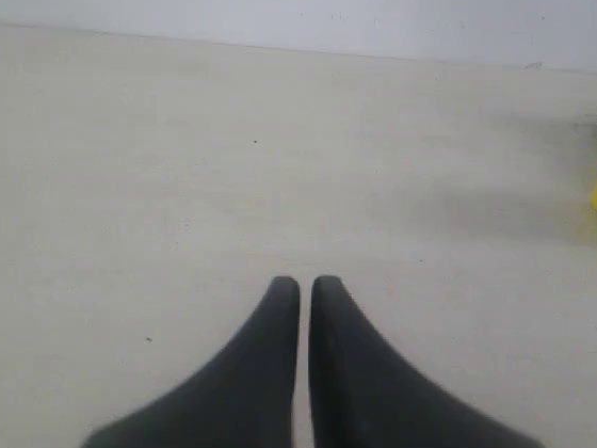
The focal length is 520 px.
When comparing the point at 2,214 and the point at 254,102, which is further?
the point at 254,102

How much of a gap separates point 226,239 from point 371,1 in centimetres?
40.7

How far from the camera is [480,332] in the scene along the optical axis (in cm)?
32.9

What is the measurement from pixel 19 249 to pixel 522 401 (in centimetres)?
32.1

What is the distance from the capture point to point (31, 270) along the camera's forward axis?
1.114 ft

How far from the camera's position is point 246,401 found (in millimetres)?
68

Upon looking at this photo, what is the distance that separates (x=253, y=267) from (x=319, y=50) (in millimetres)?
406

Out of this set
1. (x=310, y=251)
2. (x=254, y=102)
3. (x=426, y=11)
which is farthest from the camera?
(x=426, y=11)

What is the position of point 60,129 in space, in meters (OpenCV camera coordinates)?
(-0.211, -0.084, 0.470)

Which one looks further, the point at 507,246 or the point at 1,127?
the point at 1,127

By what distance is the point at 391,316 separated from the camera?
0.335 meters

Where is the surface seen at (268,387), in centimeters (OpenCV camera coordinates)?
(-0.4, 2.2, 7.2)

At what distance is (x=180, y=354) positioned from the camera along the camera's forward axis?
301 millimetres

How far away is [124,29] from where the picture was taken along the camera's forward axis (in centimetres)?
64.2

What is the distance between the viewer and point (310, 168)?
1.502ft

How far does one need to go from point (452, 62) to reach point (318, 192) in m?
0.372

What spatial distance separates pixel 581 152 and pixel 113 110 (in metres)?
0.463

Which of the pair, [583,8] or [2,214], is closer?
[2,214]

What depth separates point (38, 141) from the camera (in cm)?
45.3

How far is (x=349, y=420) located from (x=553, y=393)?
28.5 centimetres

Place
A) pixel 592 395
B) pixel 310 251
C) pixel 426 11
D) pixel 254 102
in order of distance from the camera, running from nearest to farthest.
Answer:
pixel 592 395, pixel 310 251, pixel 254 102, pixel 426 11

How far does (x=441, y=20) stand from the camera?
2.138ft

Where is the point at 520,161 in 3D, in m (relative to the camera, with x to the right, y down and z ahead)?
(0.212, -0.060, 0.495)
